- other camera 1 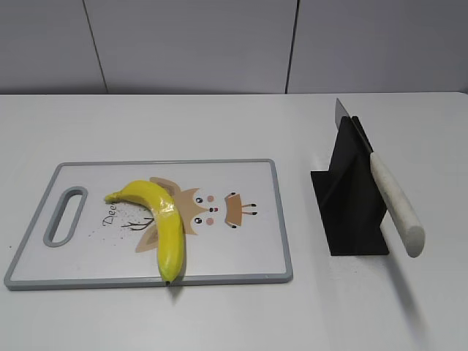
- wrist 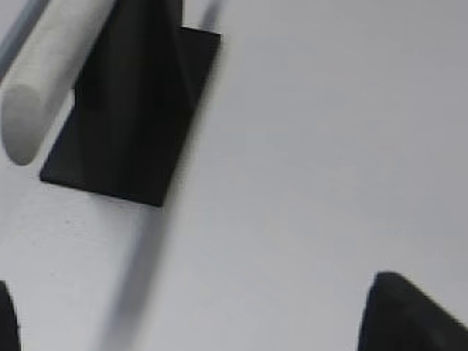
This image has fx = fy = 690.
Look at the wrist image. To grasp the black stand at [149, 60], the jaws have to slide left.
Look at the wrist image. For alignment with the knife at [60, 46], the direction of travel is left.
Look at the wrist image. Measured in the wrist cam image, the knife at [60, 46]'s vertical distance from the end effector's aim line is 9 millimetres up.
